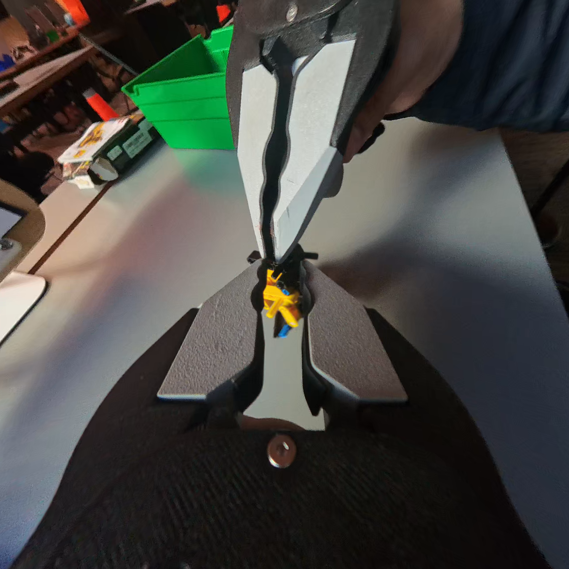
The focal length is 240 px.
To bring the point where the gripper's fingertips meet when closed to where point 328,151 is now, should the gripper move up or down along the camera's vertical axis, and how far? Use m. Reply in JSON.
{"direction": "up", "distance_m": 0.046}

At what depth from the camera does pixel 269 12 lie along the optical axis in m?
0.114

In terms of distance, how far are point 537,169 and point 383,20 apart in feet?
4.973

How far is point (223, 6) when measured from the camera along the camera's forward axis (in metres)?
3.025

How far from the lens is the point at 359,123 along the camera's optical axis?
0.131m

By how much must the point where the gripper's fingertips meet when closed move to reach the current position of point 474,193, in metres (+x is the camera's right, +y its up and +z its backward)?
(0.177, 0.070, -0.070)

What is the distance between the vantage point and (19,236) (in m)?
0.271

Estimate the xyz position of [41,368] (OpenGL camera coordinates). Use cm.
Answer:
(-25.0, -8.7, -24.6)

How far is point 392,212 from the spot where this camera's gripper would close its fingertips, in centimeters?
14.8

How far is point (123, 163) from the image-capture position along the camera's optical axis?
44.5cm

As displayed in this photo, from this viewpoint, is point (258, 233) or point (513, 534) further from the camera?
point (258, 233)

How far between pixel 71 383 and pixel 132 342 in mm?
65

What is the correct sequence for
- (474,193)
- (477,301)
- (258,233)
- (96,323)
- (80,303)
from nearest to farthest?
(258,233)
(477,301)
(474,193)
(96,323)
(80,303)

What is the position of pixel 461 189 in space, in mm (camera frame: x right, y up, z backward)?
(170, 91, -229)

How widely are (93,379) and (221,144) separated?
363 millimetres

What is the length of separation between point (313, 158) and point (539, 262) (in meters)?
0.190

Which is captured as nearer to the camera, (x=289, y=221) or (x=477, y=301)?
(x=289, y=221)

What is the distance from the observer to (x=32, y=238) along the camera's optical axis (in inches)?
11.03

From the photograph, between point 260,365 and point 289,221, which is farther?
point 289,221

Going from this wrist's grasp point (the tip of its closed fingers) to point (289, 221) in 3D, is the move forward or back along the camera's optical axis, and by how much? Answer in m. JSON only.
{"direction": "back", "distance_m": 0.026}

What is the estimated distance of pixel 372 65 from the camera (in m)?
0.096

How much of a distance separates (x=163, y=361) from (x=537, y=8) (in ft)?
0.885

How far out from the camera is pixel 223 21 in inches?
119.19

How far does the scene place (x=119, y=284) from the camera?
0.286m

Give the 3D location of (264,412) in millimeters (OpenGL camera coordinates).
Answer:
(-14, -91, -170)

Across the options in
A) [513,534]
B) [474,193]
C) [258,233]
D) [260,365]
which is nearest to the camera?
[513,534]
